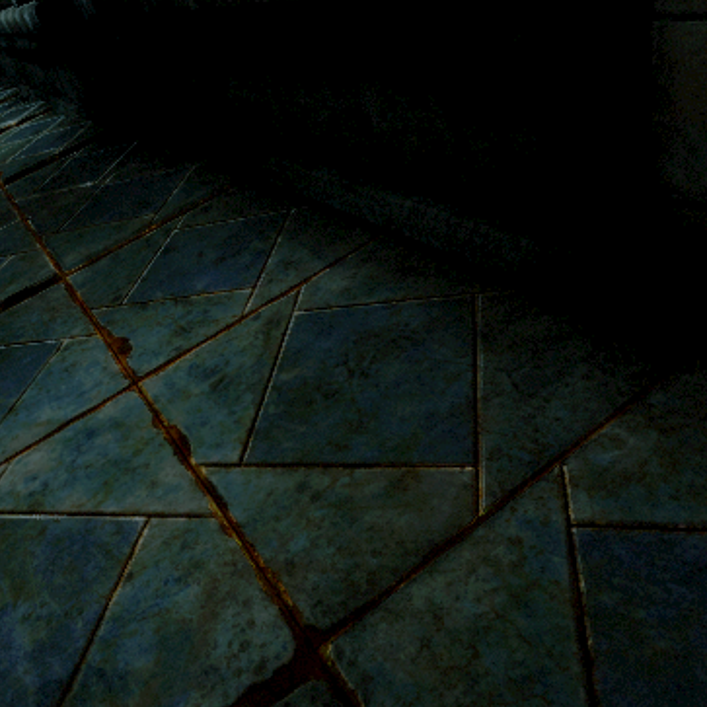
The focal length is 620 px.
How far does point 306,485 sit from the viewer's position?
128cm

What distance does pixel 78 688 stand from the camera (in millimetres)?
1040

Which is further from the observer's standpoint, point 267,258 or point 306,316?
point 267,258

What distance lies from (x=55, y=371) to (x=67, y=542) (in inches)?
28.7

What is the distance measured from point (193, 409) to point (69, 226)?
169 centimetres

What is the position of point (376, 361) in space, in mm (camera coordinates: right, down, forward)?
(48, 17, 1531)

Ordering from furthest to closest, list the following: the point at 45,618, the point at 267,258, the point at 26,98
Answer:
the point at 26,98
the point at 267,258
the point at 45,618

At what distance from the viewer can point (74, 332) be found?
201 cm

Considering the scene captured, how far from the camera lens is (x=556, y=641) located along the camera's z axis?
935mm

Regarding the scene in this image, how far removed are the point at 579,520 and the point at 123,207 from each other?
240 cm

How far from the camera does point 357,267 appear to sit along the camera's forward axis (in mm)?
1885

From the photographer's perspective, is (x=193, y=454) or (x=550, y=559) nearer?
(x=550, y=559)

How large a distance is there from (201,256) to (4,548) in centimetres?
122

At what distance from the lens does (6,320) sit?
2218mm

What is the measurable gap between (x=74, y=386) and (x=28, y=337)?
0.47m

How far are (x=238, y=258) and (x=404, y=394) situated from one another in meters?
0.97

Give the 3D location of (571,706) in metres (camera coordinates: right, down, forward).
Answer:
(0.27, 0.45, 0.87)

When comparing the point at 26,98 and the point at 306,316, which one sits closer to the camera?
the point at 306,316

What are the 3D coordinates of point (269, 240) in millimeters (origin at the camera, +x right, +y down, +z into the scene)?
(-303, -402, 2172)

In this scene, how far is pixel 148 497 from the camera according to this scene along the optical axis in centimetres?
135

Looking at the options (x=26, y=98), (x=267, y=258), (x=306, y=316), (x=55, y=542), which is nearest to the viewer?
(x=55, y=542)

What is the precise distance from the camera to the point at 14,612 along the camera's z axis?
3.89ft

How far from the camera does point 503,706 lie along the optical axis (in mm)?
884
